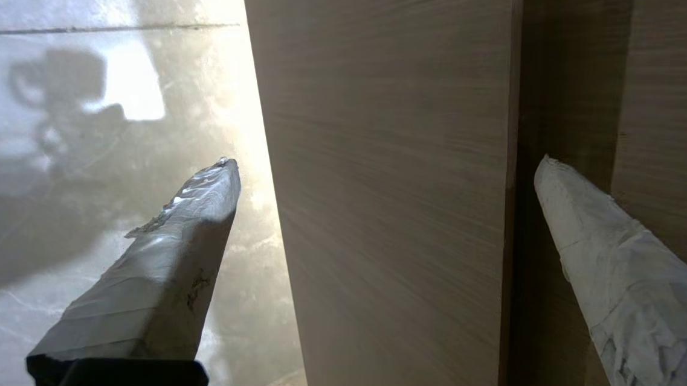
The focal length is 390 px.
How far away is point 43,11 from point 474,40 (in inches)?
19.74

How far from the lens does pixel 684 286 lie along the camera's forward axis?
0.237 feet

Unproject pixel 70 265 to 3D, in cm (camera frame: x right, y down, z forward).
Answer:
(-34.5, 9.2, 50.0)

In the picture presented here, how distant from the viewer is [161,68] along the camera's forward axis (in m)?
0.50

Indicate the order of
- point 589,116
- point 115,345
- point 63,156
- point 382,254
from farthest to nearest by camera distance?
point 63,156 → point 382,254 → point 589,116 → point 115,345

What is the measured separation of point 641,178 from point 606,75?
0.093 feet

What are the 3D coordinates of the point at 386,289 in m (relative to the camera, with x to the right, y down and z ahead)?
(0.024, 0.053, 0.215)

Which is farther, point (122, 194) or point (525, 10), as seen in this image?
point (122, 194)

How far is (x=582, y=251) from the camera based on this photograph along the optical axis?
0.09 m

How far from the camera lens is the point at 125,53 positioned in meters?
0.48

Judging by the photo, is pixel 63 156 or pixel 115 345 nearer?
pixel 115 345

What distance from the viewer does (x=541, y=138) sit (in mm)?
123

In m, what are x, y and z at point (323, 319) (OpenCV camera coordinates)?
(-0.017, 0.106, 0.327)

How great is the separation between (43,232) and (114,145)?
0.13 m

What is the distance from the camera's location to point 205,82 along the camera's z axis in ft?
1.73

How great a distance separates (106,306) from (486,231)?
0.382 feet

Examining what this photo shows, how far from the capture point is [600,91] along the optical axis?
0.10 meters

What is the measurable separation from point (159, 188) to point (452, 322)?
0.47 metres

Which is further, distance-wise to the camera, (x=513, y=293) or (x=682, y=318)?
(x=513, y=293)

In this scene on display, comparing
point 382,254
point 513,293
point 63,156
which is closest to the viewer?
point 513,293

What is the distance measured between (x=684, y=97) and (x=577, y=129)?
2.7 cm

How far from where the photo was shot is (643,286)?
0.07m

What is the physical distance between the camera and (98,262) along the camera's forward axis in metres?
0.52
